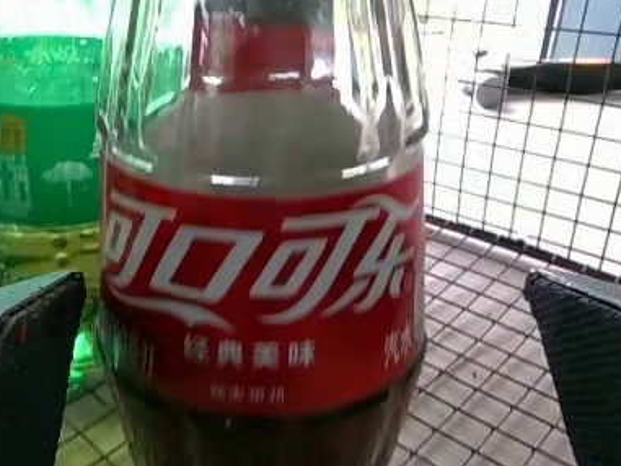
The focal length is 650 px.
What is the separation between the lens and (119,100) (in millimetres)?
89

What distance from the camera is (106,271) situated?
0.309 ft

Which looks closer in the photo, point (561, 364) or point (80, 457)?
point (561, 364)

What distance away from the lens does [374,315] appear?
0.094 meters

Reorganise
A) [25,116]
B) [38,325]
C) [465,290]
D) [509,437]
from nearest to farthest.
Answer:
1. [38,325]
2. [25,116]
3. [509,437]
4. [465,290]

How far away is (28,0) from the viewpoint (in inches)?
5.49

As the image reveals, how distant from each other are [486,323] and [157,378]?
17.6cm

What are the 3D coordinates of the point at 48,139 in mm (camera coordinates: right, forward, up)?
(-60, 144, 21)

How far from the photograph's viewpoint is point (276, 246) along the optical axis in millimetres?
85

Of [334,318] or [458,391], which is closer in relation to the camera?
[334,318]

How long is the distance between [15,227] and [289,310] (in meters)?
0.095

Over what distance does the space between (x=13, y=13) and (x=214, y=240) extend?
0.091 m

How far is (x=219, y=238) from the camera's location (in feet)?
0.275

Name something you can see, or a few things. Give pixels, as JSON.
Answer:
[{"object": "glass bottle", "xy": [264, 277]}]

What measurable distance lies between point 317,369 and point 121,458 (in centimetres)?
10.1

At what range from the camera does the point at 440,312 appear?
0.250 m

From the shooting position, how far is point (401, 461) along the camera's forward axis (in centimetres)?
18.1

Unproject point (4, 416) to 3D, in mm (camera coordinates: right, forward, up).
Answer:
(-34, 69, -20)
